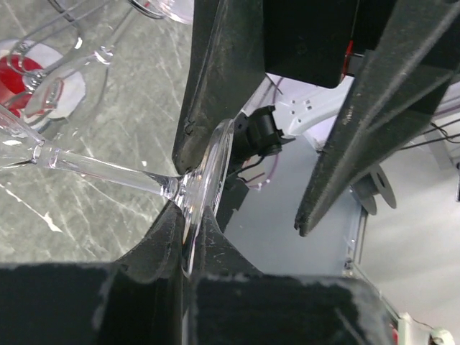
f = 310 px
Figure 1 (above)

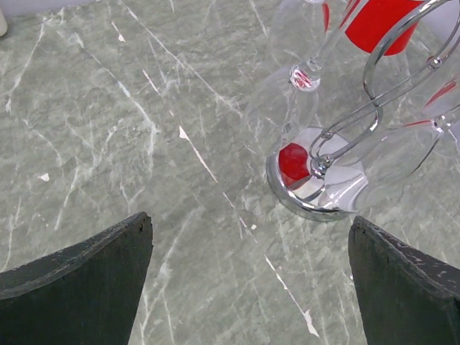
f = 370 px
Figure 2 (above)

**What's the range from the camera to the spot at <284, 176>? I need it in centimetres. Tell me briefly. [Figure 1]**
78.9 cm or so.

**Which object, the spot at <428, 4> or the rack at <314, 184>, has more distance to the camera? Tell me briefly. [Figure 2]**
The rack at <314, 184>, I'd say.

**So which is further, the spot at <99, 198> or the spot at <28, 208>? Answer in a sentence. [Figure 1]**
The spot at <99, 198> is deeper.

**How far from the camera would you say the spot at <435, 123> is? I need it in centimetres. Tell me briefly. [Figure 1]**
Depth: 77.0 cm.

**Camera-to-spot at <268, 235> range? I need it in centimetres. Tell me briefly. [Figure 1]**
68.5 cm.

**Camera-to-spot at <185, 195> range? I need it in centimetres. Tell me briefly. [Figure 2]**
Close to 48.1 cm.

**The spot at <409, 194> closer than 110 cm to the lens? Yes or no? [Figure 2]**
yes

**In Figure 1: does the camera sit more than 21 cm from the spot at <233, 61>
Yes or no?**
no

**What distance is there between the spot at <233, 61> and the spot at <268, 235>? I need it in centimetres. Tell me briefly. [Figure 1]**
~58.7 cm

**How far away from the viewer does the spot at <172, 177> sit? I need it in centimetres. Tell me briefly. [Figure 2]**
Maybe 49.1 cm.

